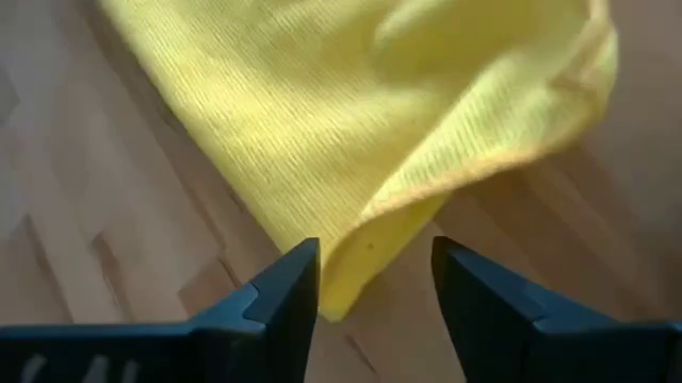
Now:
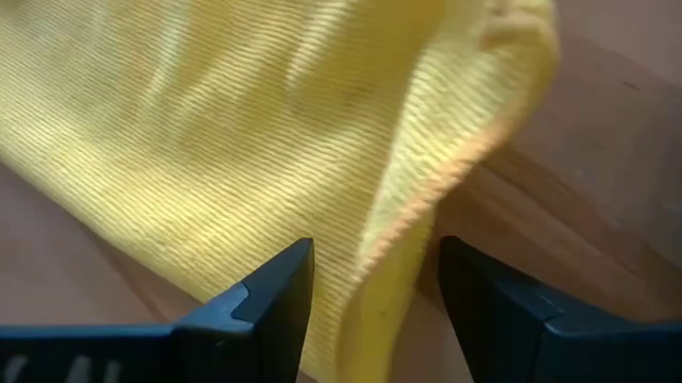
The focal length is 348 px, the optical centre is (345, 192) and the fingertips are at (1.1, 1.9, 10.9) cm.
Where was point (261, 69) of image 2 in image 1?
[357, 14]
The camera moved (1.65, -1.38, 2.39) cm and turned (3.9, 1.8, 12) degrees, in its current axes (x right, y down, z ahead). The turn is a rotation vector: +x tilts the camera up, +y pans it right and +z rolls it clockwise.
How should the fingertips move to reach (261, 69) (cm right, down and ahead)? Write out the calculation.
Match in image 1: (357, 14)
Lens distortion: small
Without the rotation = (357, 14) rotated by (-3.9, -1.8, -12) degrees = (312, 45)
Shift in x = 312 - 261 = 51 px
Pixels from centre = 312 - 345 = -33 px
Depth = (focal length × move right - pixels from centre × move ahead) / shift = (348 × 1.65 - (-33) × 2.39) / 51 = (574.2 - (-78.87)) / 51 = 653.07 / 51 = 12.8 cm
Right of the camera = (x - centre x) × depth / focal length = (261 - 345) × 12.8 / 348 = -3.1 cm
Down from the camera = (y - centre y) × depth / focal length = (69 - 192) × 12.8 / 348 = -4.5 cm
Offset = (right, down, depth) - fingertips = (-3.1, -4.5, 12.8) - (1.1, 1.9, 10.9) = (-4.2, -6.4, 1.9) cm
Between the fingers? no
